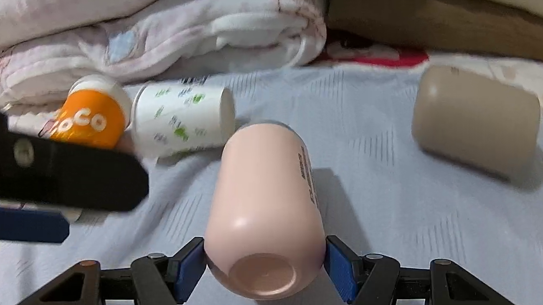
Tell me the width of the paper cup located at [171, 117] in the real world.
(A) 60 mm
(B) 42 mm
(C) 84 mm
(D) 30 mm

(A) 60 mm

